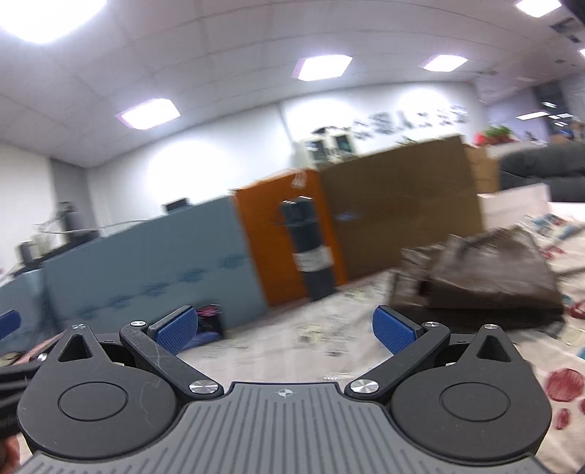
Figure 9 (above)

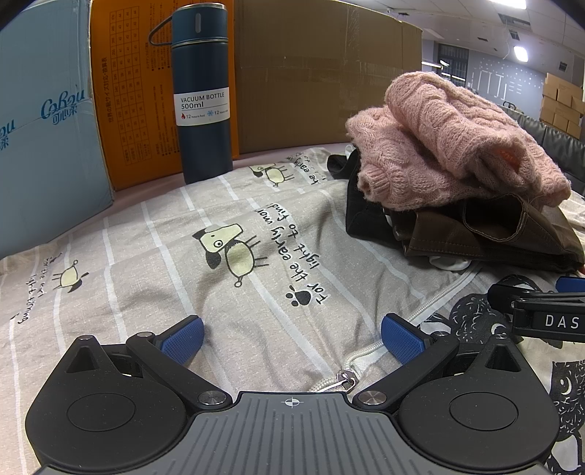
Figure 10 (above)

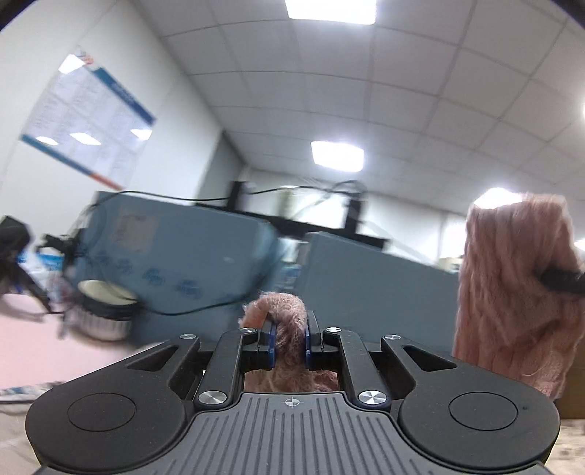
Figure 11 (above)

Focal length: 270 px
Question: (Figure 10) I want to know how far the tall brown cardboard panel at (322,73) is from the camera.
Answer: I'd say 0.36 m.

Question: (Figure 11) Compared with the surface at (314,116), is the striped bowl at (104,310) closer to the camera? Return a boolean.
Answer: True

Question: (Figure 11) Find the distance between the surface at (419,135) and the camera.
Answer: 2.43 m, roughly.

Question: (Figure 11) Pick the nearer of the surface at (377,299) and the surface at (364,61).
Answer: Looks like the surface at (377,299).

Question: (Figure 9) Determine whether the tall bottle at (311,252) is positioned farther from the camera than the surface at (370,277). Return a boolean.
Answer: False

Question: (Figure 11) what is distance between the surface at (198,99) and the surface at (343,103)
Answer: Roughly 1.77 m in a straight line.

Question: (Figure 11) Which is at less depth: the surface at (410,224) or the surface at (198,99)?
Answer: The surface at (198,99) sits closer.

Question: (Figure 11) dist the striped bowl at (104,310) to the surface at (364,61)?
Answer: They're about 2.29 m apart.

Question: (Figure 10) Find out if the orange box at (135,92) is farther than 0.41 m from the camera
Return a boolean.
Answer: False

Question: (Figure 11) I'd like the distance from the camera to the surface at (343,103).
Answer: Looks like 2.39 m.

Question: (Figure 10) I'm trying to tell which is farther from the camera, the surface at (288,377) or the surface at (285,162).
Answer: Looks like the surface at (285,162).

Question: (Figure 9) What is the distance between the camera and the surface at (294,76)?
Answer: 3.16 m.

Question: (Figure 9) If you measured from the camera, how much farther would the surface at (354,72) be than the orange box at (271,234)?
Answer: 2.82 m.

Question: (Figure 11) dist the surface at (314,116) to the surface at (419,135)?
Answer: 1.15 m

